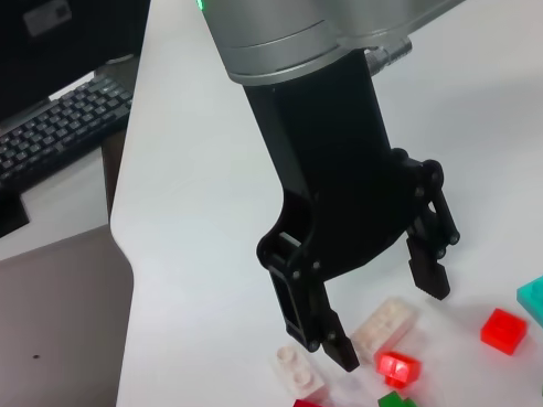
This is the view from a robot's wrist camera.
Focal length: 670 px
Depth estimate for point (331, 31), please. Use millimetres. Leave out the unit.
211
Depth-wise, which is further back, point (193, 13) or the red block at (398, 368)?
point (193, 13)
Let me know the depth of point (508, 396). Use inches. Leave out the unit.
11.8
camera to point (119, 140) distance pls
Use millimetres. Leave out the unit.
862
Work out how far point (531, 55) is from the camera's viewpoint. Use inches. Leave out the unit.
17.7
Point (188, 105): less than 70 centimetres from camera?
Yes
